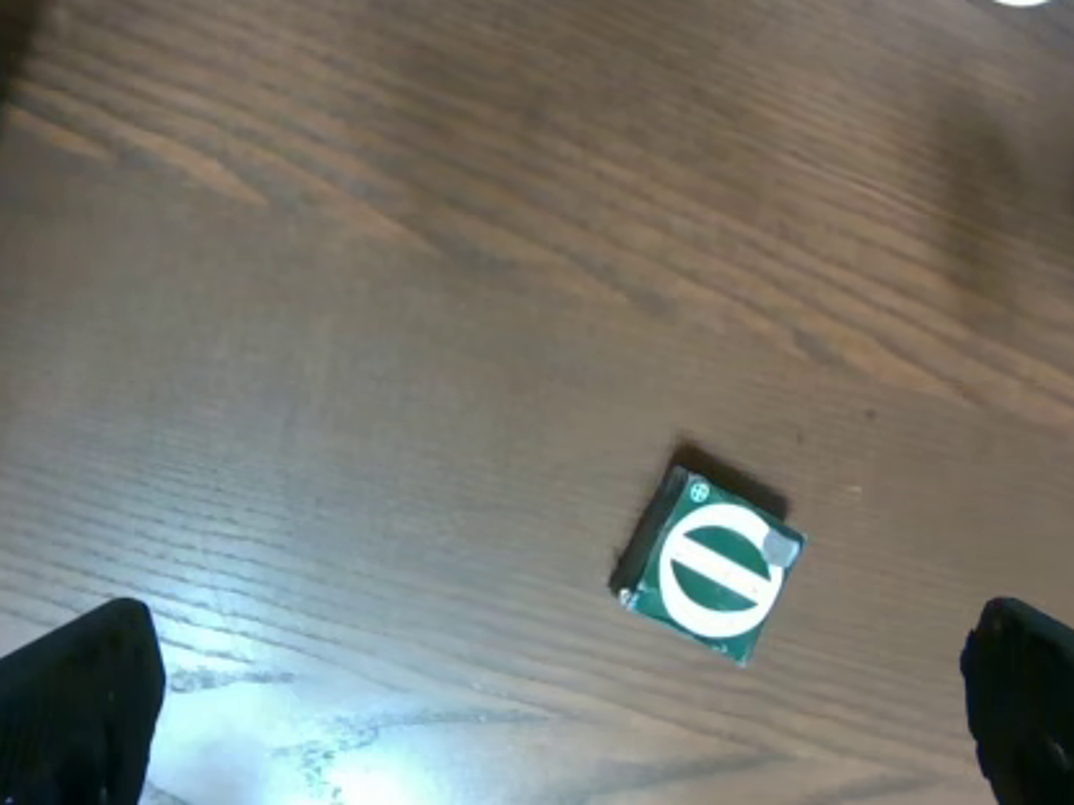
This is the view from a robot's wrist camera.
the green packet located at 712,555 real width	67 millimeters.
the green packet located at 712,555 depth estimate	354 millimeters.
